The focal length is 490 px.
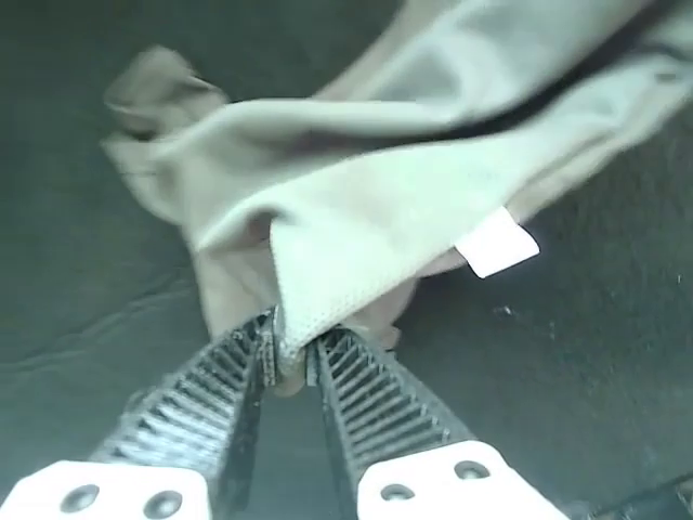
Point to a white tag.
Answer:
(497, 244)

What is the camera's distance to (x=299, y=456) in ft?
1.004

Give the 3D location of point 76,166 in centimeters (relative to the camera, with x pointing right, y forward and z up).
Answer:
(-17.6, 32.1, 5.8)

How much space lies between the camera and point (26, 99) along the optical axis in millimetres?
323

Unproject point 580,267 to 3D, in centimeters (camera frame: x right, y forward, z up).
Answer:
(12.5, 26.2, -0.6)

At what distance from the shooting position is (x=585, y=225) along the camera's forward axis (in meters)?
0.260

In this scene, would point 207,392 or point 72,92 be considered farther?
point 72,92

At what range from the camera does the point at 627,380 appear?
0.853 ft

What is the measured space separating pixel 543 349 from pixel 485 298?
4.1 centimetres

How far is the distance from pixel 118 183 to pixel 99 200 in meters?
0.020

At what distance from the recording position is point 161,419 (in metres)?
0.089

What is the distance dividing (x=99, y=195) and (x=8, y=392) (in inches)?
6.22

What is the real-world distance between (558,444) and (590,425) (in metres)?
0.020

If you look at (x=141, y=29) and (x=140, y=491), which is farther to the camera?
(x=141, y=29)

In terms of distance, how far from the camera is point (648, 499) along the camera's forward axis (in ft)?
0.851

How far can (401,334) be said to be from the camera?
28.4 centimetres

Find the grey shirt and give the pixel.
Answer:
(368, 207)

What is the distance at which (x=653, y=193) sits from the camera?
0.252 m

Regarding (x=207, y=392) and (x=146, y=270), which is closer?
(x=207, y=392)
